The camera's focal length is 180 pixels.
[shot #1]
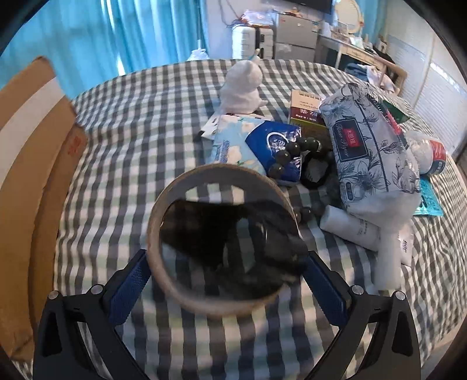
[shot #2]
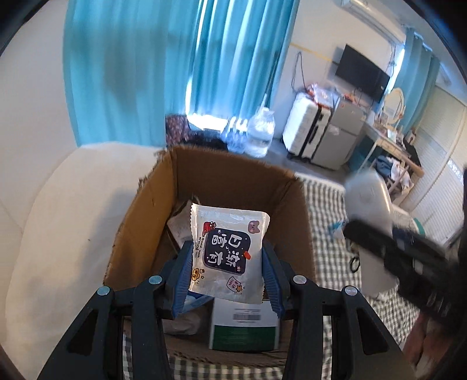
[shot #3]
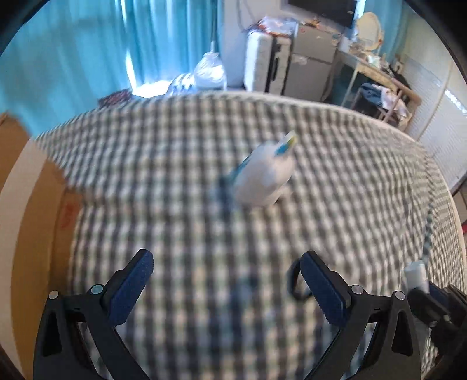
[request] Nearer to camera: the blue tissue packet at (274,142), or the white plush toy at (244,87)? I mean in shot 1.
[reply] blue tissue packet
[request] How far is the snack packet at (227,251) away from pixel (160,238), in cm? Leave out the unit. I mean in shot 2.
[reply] 22.8
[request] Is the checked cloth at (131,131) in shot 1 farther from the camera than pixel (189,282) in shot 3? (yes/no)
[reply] Yes.
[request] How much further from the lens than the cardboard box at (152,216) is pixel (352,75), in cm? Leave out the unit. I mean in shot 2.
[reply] 93.0
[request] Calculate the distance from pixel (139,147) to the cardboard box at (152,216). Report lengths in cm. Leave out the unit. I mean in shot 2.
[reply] 32.5
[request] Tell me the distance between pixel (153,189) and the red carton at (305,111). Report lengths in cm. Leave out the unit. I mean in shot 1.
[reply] 15.9
